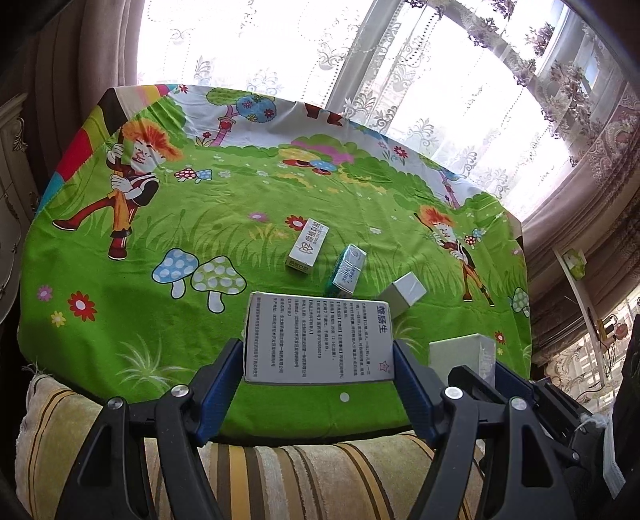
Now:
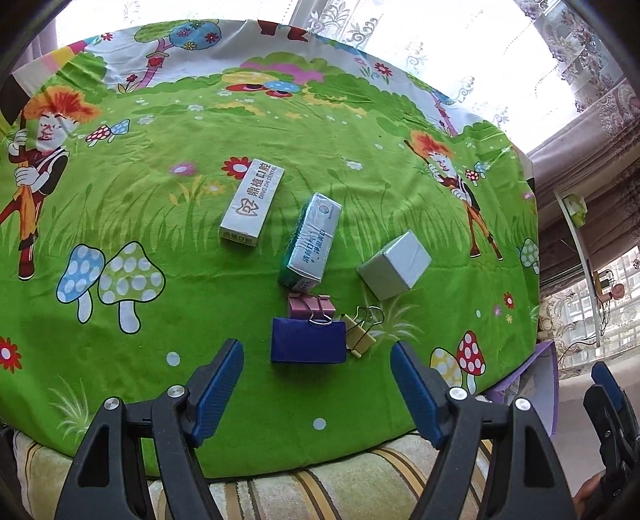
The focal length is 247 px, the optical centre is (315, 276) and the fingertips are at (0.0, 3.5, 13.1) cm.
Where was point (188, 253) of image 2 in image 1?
[263, 270]
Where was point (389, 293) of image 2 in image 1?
[396, 313]
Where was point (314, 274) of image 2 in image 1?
[348, 290]
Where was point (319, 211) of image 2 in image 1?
[352, 254]
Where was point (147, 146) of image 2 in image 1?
[229, 194]
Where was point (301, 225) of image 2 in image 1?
[340, 261]
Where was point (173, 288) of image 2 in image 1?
[251, 289]
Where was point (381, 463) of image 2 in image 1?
[403, 438]
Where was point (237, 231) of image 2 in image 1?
[299, 261]
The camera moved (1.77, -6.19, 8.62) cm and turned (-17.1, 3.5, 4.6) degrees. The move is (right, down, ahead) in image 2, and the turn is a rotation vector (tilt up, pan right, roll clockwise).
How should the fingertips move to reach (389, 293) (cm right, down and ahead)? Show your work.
In image 1: (396, 313)
Lens distortion: small
With the camera's turn undone = (396, 313) rotated by (17.1, -3.5, -4.6) degrees = (379, 233)
Shift in y = 233 - 293 = -60 px
Pixels from centre = 233 - 276 = -43 px
Depth = (focal length · move down - pixels from centre · move ahead) / shift = (247 · (-6.19) - (-43) · 8.62) / (-60) = (-1528.93 - (-370.66)) / (-60) = -1158.27 / (-60) = 19.3 cm
Right of the camera = (x - centre x) · depth / focal length = (389 - 315) · 19.3 / 247 = 5.8 cm
Down from the camera = (y - centre y) · depth / focal length = (293 - 276) · 19.3 / 247 = 1.3 cm
From the fingertips = (right, down, depth) - fingertips = (5.8, 1.3, 19.3) - (0.0, 3.5, 13.1) = (5.8, -2.2, 6.2) cm
Between the fingers? no
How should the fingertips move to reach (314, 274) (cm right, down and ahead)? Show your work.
In image 1: (348, 290)
Lens distortion: small
With the camera's turn undone = (348, 290) rotated by (17.1, -3.5, -4.6) degrees = (331, 213)
Shift in y = 213 - 274 = -61 px
Pixels from centre = 213 - 276 = -63 px
Depth = (focal length · move down - pixels from centre · move ahead) / shift = (247 · (-6.19) - (-63) · 8.62) / (-61) = (-1528.93 - (-543.06)) / (-61) = -985.87 / (-61) = 16.2 cm
Right of the camera = (x - centre x) · depth / focal length = (314 - 315) · 16.2 / 247 = -0.1 cm
Down from the camera = (y - centre y) · depth / focal length = (274 - 276) · 16.2 / 247 = -0.1 cm
From the fingertips = (right, down, depth) - fingertips = (-0.1, -0.1, 16.2) - (0.0, 3.5, 13.1) = (-0.1, -3.6, 3.1) cm
Between the fingers? no
